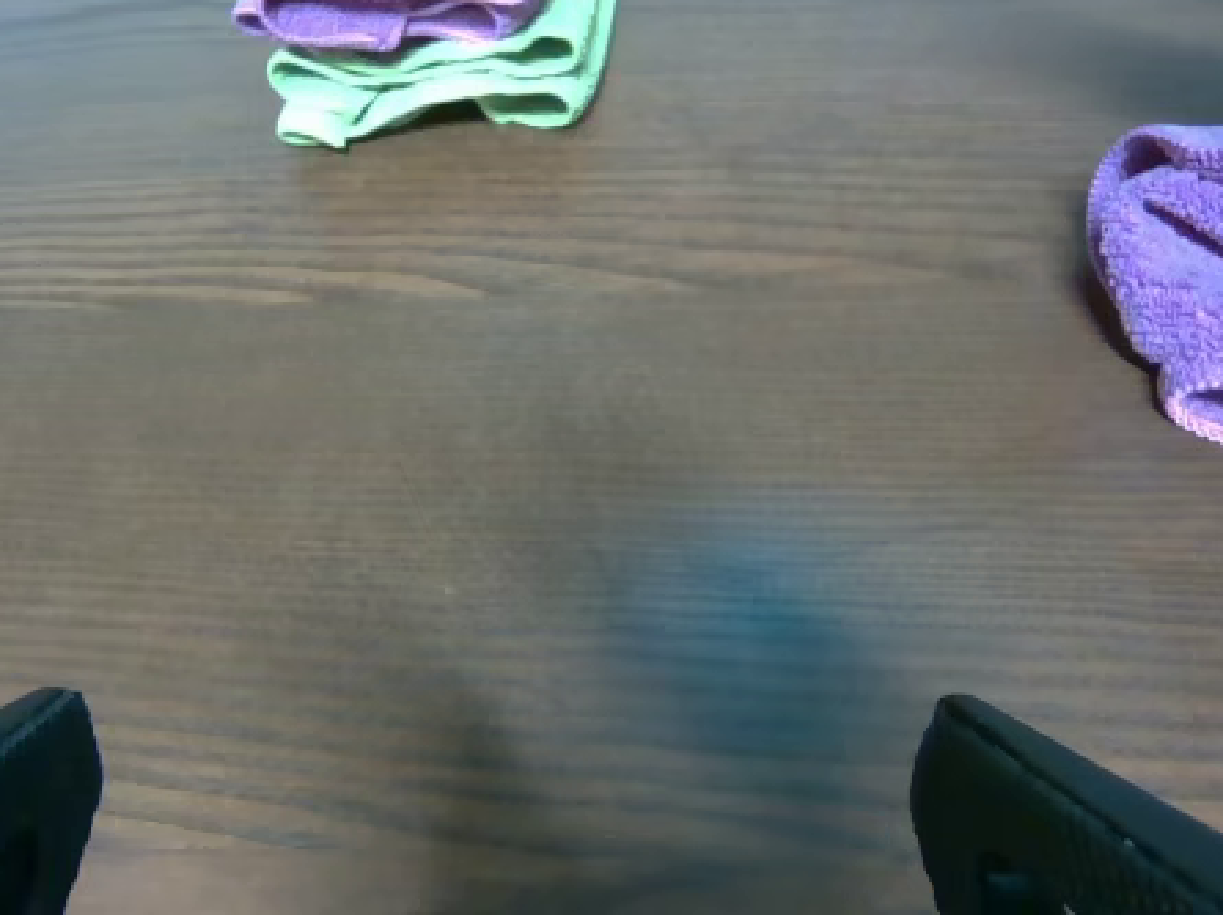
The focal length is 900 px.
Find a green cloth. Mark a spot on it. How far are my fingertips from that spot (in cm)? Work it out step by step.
Where the fingertips would meet: at (485, 738), depth ≈ 9.5 cm
Green cloth: at (529, 75), depth ≈ 36.0 cm
Forward = object depth − fingertip depth = 36.0 − 9.5 = 26.5 cm
Right of the fingertips ≈ 1.5 cm
Down from the fingertips ≈ -17.4 cm
Distance = √(forward² + right² + down²) = √(26.5² + 1.5² + (-17.4)²) = 31.7 cm
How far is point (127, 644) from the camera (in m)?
0.238
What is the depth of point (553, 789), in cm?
20.5
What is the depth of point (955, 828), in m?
0.087
